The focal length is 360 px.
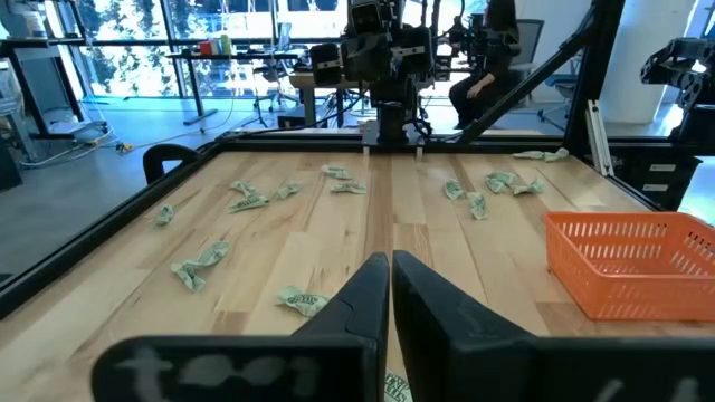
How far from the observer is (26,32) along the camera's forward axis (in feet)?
10.949

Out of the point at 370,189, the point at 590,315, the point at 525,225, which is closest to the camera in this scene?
the point at 590,315

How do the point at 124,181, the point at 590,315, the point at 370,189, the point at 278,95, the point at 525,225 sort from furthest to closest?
the point at 278,95 → the point at 124,181 → the point at 370,189 → the point at 525,225 → the point at 590,315

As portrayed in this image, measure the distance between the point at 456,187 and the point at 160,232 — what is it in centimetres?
43.2

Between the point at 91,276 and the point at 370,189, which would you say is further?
the point at 370,189

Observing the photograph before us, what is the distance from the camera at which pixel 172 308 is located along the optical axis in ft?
1.103

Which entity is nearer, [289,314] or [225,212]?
[289,314]

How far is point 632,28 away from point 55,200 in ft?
16.698

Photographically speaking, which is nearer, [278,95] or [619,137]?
[619,137]

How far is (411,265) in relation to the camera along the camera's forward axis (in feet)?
0.307

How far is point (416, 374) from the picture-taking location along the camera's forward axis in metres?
0.079

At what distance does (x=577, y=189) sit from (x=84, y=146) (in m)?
4.461

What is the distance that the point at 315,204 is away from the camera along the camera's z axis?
0.527m

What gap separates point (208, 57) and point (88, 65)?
1609mm

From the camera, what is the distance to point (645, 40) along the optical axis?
335.0cm

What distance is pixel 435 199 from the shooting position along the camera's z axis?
546mm

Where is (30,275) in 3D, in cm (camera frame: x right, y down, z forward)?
(-33.2, 7.1, 36.1)

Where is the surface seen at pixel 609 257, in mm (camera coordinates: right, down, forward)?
(272, 58, 391)

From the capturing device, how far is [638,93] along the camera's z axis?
3518 mm

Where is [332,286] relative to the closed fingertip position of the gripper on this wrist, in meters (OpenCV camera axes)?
(-0.038, 0.063, 0.256)

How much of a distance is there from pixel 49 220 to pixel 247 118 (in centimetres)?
209.9

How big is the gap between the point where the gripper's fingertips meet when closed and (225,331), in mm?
255

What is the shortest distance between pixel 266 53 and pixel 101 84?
2.175 m

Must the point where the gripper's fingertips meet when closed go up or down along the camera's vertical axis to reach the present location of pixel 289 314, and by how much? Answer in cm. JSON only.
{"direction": "down", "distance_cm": 8.1}

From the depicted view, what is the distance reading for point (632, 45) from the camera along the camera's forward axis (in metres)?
3.393

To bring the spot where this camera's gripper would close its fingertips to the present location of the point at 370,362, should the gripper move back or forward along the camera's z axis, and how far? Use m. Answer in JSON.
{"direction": "back", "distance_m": 0.075}

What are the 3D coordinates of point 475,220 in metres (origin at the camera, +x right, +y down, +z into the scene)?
(0.154, 0.021, 0.484)
